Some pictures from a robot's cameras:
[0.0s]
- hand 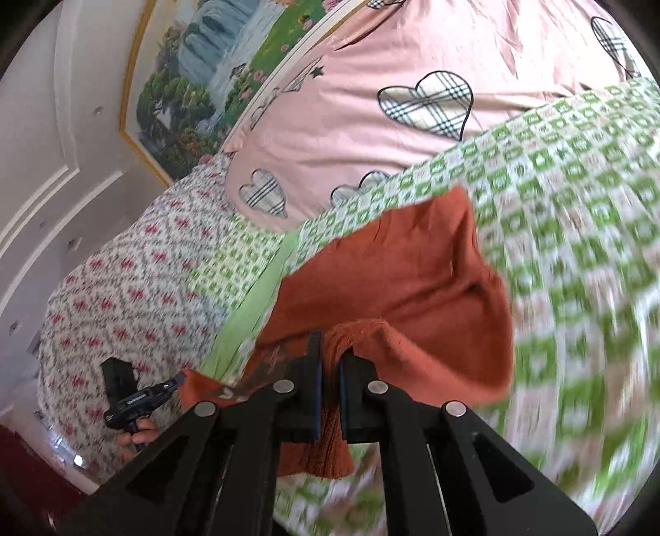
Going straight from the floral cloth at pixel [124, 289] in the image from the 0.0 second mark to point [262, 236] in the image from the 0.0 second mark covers 54.6 cm.
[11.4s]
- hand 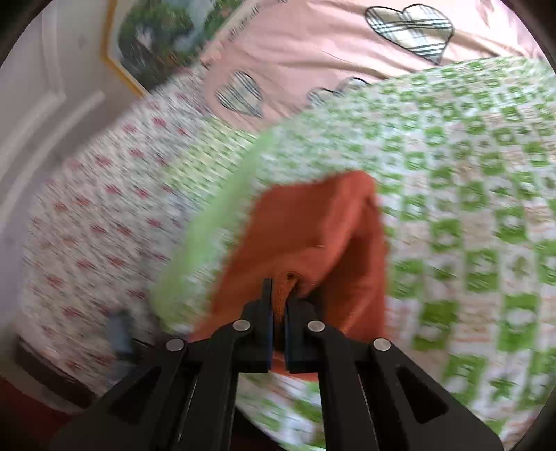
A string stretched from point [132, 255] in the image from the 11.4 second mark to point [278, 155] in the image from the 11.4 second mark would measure 55.5 cm.
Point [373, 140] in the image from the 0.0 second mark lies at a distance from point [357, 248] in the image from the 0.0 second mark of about 27.7 cm.
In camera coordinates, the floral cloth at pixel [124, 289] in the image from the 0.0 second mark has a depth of 61.4 cm.
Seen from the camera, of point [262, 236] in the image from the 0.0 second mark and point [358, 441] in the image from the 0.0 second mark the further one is point [262, 236] in the image from the 0.0 second mark.
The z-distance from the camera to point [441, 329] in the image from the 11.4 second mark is 12.2 cm.
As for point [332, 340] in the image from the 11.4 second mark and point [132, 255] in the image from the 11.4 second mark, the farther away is point [132, 255] in the image from the 11.4 second mark.
